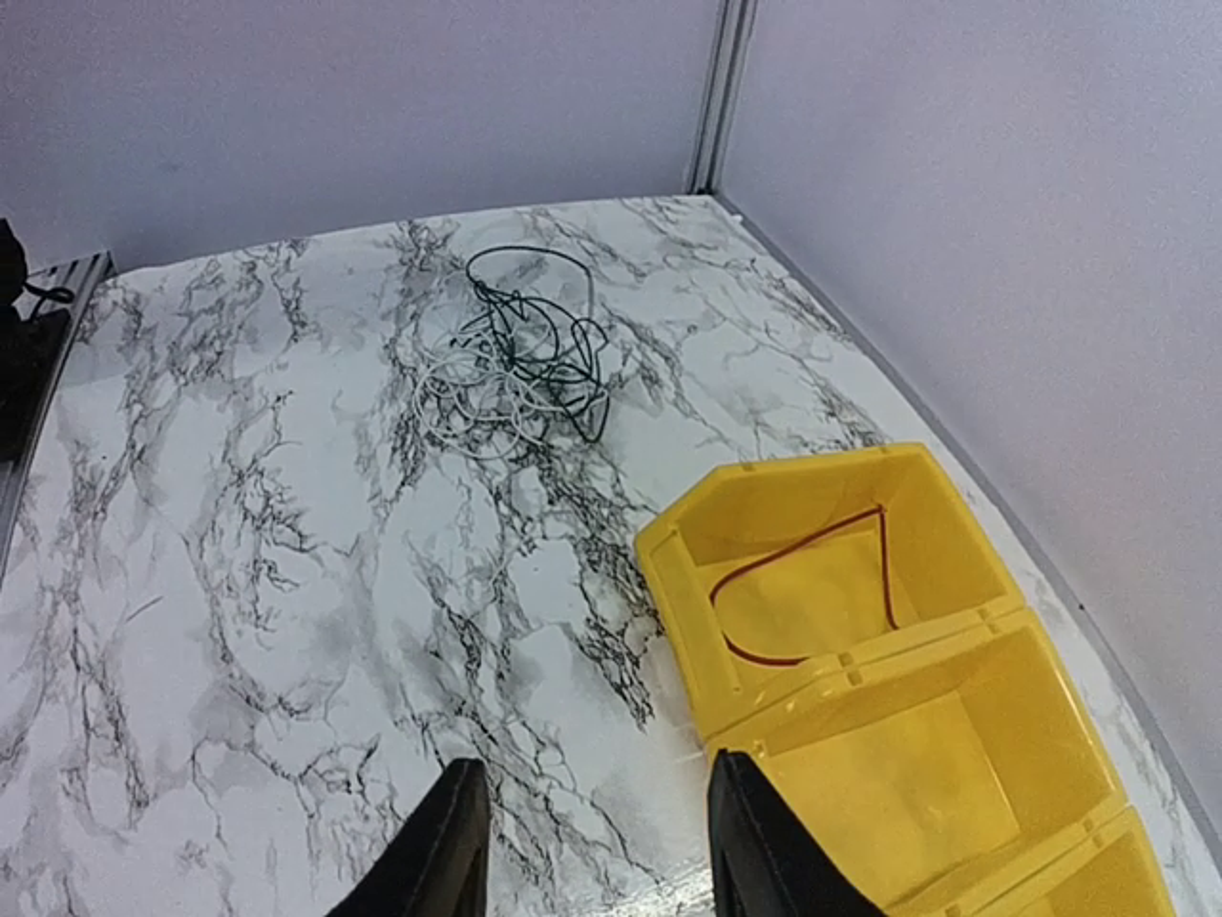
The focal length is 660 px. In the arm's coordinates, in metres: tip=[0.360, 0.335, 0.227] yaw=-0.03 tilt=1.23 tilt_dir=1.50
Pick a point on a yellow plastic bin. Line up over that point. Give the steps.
Yellow plastic bin: pixel (841, 654)
Going straight down, the gripper lands at: (547, 902)
Error right in the picture ~ 0.120 m
Error up in the picture ~ 0.092 m
Picture right, in the arm's axes = (cos(yaw), sin(yaw)) = (cos(-0.03), sin(-0.03)) = (1.000, -0.030)
Picture up, in the arm's axes = (-sin(yaw), cos(yaw)) = (0.030, 1.000)
Move = error right * picture right + error up * picture up = 0.120 * (1.000, -0.030) + 0.092 * (0.030, 1.000) = (0.123, 0.088) m
Target = tip + move = (0.360, 0.335) + (0.123, 0.088) = (0.483, 0.423) m
Distance to move = sqrt(0.123**2 + 0.088**2) = 0.151 m
Lined up to begin with (within 0.02 m)? 0.151 >= 0.02, so no
